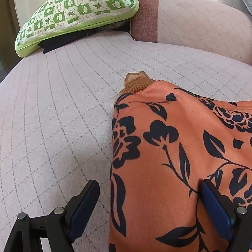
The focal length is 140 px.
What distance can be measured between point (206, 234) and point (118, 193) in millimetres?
68

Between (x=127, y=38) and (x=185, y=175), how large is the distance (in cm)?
49.7

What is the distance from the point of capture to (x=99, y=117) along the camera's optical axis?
209 mm

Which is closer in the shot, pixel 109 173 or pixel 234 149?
pixel 234 149

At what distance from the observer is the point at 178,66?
289 millimetres

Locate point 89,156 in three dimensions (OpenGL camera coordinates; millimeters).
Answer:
(-45, -36, -169)

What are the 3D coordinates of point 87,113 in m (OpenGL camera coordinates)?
(-0.059, 0.020, -0.216)

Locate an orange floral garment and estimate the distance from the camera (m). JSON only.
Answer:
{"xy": [171, 157], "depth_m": 0.098}

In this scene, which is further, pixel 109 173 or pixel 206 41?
pixel 206 41

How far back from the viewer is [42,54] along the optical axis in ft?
1.429

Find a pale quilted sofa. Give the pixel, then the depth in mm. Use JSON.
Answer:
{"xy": [43, 122], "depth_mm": 215}

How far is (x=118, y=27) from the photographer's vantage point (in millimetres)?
467

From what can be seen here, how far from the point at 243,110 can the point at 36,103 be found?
1.191 ft

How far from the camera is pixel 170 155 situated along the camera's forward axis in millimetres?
99

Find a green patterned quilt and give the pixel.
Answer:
(74,13)

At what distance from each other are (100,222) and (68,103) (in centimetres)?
19.4

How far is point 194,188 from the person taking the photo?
0.087 meters

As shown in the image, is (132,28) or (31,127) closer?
(31,127)

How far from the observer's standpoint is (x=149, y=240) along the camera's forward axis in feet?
0.213

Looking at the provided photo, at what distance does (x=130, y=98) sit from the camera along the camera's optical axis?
0.147 metres
